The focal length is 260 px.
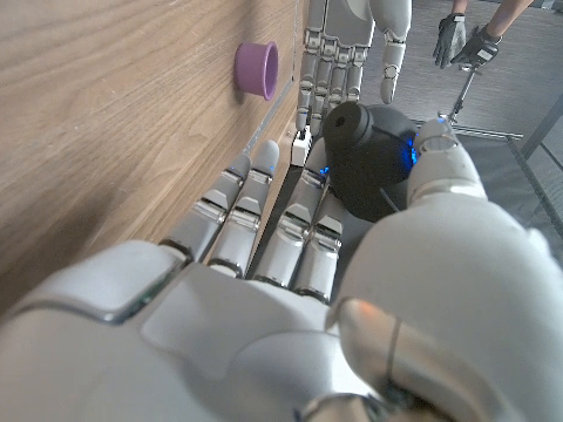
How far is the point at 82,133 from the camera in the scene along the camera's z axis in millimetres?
155

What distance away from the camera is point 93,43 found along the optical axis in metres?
0.151

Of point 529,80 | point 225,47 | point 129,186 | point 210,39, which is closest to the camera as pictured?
point 129,186

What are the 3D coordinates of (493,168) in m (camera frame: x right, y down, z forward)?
(0.759, -0.141, 0.914)

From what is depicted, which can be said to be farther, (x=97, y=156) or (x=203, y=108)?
(x=203, y=108)

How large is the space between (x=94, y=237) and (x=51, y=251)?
0.027 meters

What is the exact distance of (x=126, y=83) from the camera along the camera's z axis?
0.584ft

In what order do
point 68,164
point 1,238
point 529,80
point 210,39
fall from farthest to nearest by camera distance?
point 529,80
point 210,39
point 68,164
point 1,238

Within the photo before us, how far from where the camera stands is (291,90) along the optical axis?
0.678 m

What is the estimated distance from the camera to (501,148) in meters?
0.998

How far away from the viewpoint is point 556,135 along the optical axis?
1635mm

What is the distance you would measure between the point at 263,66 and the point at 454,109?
1.902m

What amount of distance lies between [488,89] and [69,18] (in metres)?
2.192

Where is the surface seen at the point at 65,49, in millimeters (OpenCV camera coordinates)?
(-109, -75, 138)

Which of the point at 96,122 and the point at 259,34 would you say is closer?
the point at 96,122

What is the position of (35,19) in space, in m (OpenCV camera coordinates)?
(-0.111, -0.080, 0.124)

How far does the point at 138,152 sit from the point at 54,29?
8.0cm

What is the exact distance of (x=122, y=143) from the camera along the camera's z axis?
184 mm

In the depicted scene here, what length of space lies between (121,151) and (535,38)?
88.89 inches

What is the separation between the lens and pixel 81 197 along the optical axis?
0.529ft

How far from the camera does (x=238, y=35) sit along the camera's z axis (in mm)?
328

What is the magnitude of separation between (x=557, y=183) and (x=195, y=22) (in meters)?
2.244
